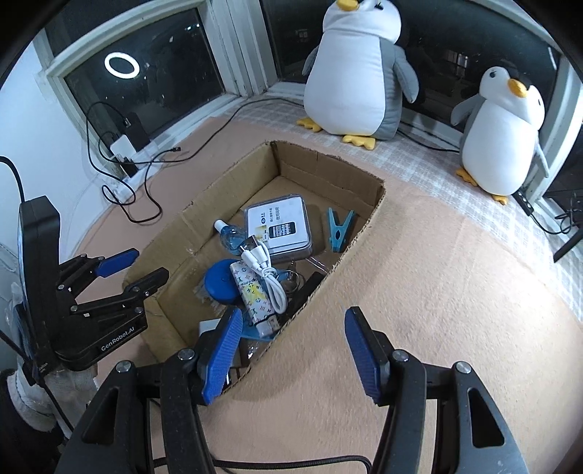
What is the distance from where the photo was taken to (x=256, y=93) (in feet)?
1.70

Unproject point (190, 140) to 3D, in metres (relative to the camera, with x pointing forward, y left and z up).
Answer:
(0.441, 0.239, 0.262)

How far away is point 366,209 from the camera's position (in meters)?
0.25

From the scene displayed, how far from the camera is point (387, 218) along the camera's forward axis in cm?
25.9

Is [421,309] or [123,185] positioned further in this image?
[123,185]

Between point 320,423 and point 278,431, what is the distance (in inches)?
1.63

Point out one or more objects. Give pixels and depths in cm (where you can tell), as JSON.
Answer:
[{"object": "cardboard box", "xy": [364, 204], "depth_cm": 24.5}, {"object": "white case", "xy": [279, 228], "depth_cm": 23.4}, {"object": "white cable", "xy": [268, 277]}]

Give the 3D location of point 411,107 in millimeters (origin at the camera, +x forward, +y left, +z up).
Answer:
(344, -243, 298)

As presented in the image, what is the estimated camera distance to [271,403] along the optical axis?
18.0 cm

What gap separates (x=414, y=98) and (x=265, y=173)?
25.7 cm

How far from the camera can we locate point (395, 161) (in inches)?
12.20

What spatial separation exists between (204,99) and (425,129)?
0.56 m

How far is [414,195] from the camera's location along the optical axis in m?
0.27

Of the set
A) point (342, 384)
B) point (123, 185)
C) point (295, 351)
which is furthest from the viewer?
point (123, 185)

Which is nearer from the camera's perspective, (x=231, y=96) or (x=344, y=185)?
(x=344, y=185)

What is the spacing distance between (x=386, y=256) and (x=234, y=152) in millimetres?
317

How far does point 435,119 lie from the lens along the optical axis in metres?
0.32

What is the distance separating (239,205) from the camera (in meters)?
0.29
